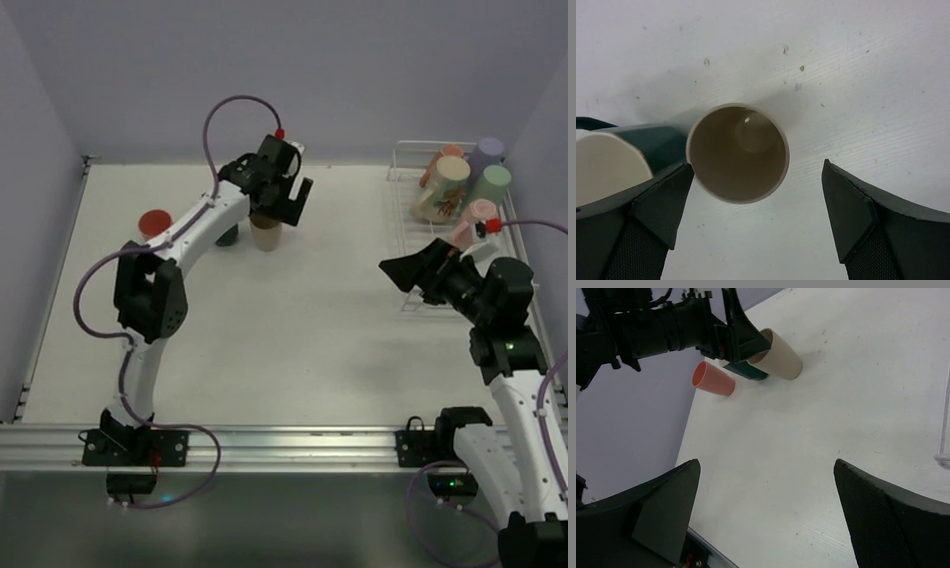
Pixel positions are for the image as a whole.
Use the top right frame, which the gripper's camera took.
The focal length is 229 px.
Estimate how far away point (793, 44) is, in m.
0.25
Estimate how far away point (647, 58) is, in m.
0.27
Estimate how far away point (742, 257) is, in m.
0.31
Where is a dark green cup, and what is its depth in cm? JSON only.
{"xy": [655, 143], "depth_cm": 19.6}
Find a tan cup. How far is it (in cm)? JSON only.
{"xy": [737, 153], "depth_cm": 25.8}
